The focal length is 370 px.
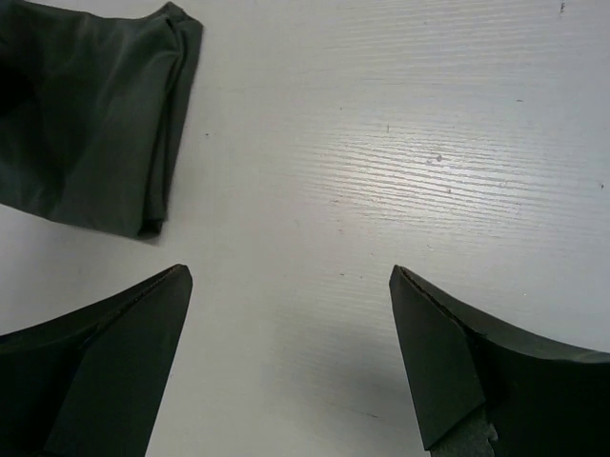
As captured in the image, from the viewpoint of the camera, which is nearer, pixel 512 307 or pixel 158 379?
pixel 158 379

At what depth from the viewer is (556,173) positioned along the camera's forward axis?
0.218 m

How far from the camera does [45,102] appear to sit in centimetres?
36.5

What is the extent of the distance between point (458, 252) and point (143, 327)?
194mm

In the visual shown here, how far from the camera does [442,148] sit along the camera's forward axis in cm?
24.3

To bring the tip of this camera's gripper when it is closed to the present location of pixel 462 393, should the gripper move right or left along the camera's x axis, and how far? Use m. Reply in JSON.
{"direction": "right", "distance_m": 0.042}

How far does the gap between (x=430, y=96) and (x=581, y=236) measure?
12.5 cm

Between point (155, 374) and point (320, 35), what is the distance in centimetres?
26.1

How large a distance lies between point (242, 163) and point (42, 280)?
0.259m

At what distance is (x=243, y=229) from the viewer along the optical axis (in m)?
0.296

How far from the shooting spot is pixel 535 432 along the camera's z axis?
62 millimetres

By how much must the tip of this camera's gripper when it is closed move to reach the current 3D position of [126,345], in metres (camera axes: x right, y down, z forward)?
(-0.040, 0.012, -0.053)

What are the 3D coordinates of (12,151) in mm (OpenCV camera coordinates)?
(-293, -83, 369)

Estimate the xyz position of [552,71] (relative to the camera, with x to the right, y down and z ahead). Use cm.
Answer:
(14.8, -9.8, 22.2)

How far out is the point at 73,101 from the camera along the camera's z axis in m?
0.357

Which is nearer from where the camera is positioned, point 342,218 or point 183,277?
point 183,277

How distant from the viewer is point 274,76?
0.961 ft

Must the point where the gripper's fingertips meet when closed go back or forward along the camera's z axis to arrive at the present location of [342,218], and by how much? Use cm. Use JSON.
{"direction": "forward", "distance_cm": 11.7}

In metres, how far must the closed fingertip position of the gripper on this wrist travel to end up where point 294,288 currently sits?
0.129

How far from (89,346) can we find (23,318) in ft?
1.330

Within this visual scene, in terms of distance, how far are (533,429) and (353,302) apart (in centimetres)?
19.8

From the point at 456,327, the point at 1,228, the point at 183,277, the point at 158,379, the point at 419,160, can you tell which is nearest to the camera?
the point at 456,327

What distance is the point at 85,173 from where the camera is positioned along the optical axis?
34.9 centimetres

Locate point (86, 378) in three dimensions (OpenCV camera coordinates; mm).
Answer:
(-47, 31, 79)

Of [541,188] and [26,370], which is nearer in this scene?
[26,370]

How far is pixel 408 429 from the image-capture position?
9.48 inches

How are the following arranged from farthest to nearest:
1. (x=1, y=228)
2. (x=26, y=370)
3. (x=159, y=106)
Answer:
(x=1, y=228) > (x=159, y=106) > (x=26, y=370)
